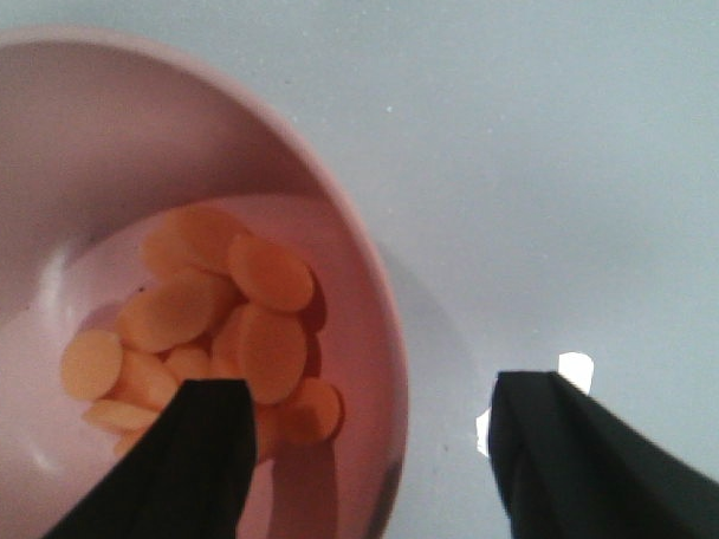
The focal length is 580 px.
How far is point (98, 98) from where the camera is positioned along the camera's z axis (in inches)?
5.18

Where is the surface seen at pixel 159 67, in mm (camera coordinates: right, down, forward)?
(-44, -44, 127)

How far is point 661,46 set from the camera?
0.501 ft

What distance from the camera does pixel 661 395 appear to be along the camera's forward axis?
6.43 inches

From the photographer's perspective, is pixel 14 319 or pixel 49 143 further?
pixel 14 319

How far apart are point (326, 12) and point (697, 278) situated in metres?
0.124

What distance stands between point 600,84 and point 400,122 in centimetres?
5.4

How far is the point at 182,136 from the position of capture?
14.5cm

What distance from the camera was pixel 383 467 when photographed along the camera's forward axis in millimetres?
148

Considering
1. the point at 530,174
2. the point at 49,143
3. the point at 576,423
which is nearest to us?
the point at 576,423

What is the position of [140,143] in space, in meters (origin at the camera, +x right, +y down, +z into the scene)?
(-0.055, -0.031, 0.145)

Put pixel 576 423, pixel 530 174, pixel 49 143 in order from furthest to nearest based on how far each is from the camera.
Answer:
pixel 530 174 → pixel 49 143 → pixel 576 423

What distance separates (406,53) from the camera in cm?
16.0

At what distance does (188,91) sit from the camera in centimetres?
13.4

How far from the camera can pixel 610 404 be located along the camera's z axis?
16.5cm

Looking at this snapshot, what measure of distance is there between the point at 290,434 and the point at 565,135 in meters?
0.108

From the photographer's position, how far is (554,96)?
0.516 feet

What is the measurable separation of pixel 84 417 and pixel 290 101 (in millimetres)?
107

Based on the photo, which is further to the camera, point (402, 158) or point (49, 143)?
point (402, 158)

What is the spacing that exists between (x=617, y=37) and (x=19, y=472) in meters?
0.199

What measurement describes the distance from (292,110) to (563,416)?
111 mm

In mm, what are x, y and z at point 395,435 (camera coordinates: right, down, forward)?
(9, 43, 153)

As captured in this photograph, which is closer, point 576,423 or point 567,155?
point 576,423
